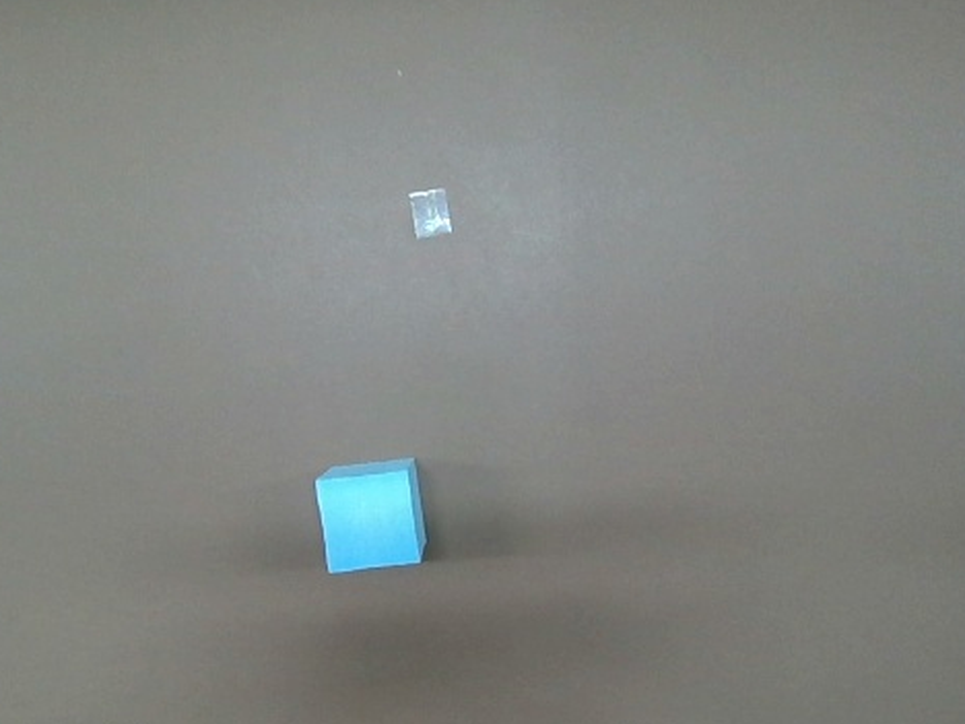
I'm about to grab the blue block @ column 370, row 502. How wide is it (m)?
around 0.062 m
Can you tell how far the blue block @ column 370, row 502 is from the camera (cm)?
around 49.2 cm
